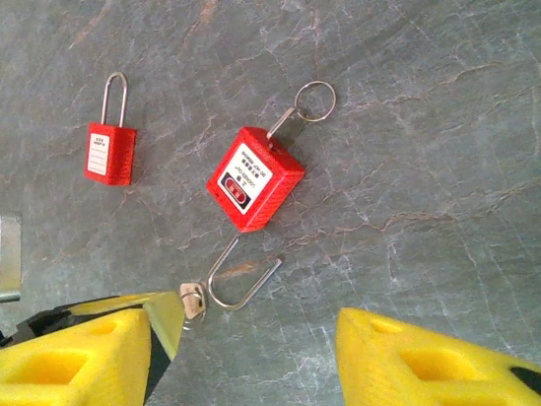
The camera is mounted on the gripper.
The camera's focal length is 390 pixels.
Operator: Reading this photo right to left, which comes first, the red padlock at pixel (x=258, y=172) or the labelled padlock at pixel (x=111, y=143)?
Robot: the red padlock
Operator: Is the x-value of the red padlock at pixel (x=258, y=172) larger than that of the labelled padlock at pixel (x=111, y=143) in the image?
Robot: yes
